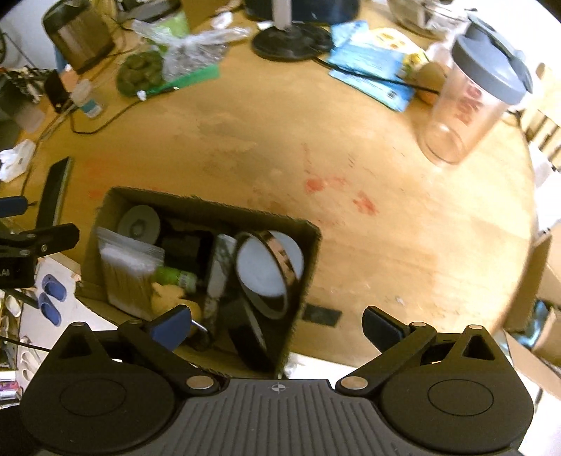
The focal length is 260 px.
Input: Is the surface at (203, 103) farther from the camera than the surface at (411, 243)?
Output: Yep
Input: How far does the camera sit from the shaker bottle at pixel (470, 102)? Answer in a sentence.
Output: In camera coordinates, the shaker bottle at pixel (470, 102) has a depth of 20.2 cm.
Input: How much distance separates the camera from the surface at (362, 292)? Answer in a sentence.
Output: The surface at (362, 292) appears at a camera distance of 27.5 cm.
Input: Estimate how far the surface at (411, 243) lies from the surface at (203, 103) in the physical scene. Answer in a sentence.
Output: distance from the surface at (203, 103) to the surface at (411, 243) is roughly 38.2 cm
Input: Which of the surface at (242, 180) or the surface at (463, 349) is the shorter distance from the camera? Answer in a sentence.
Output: Checking the surface at (242, 180) against the surface at (463, 349), the one with less depth is the surface at (463, 349).
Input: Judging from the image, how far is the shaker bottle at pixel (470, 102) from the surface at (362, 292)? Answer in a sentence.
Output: The distance separating the shaker bottle at pixel (470, 102) and the surface at (362, 292) is roughly 25.5 cm.
